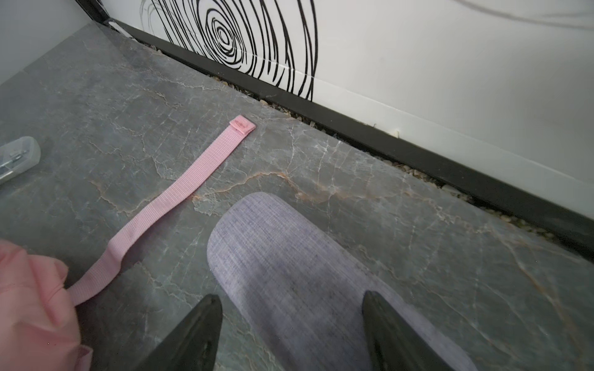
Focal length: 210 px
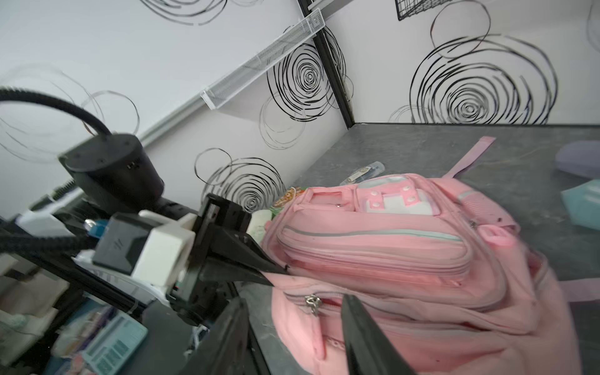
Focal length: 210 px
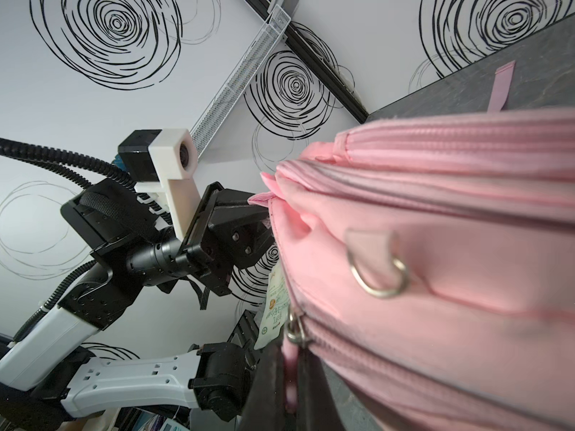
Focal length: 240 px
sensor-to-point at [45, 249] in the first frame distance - 19.7 cm
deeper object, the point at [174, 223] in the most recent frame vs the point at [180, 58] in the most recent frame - The point at [180, 58] in the most recent frame
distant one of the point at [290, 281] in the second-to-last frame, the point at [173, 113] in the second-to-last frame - The point at [173, 113] in the second-to-last frame
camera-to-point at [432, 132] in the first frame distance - 17.5 cm
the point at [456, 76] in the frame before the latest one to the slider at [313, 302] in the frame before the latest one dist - 67.3 cm
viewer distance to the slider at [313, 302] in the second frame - 17.1 cm
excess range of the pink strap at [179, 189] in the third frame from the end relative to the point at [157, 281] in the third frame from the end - 3.4 cm
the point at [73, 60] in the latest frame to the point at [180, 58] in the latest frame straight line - 23.5 cm
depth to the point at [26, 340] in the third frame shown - 29.6 cm
